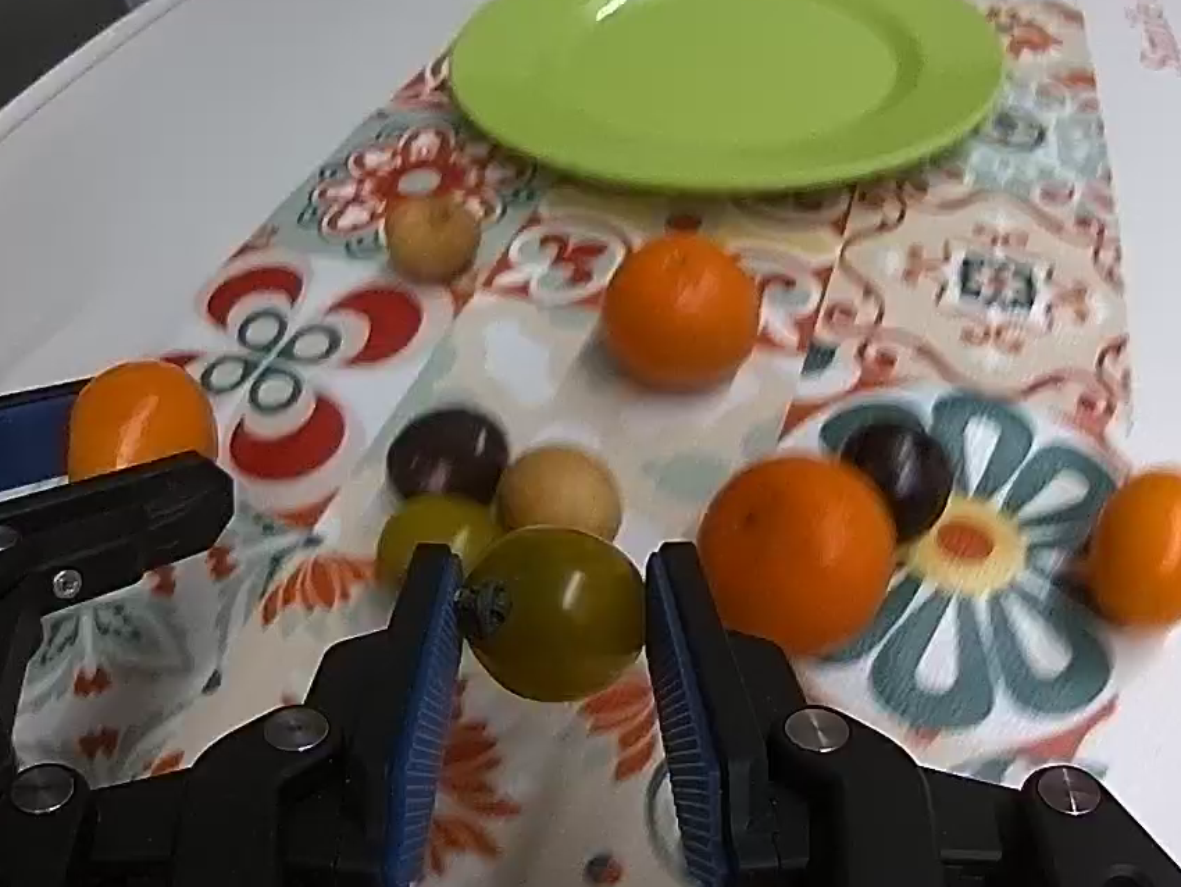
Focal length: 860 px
more distant: the green plate or the olive fruit near <552, 617>:
The green plate.
width (the olive fruit near <552, 617>):
2.5 centimetres.
measured depth of the orange near <799, 535>:
14.7 centimetres.
